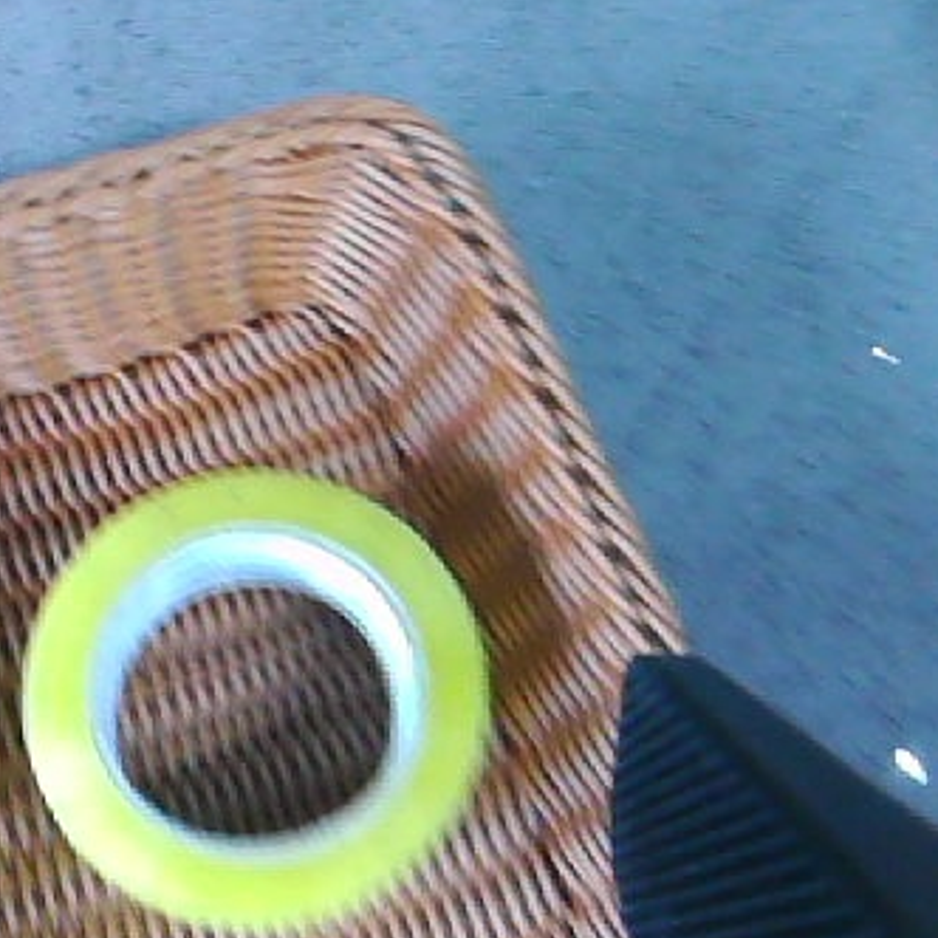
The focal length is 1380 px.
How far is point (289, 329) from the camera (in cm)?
43.1
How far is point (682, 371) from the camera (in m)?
0.45
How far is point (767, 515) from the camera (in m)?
0.43
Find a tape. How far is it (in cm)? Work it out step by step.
Position in the image: (238, 526)
Edge pixels: (24, 699), (487, 699)
Apparent size = 487 − 24 = 463 px
Actual size ≈ 11.4 cm
Distance from the camera = focal length × actual size ÷ apparent size = 1380 × 11.4 ÷ 463 = 34.0 cm
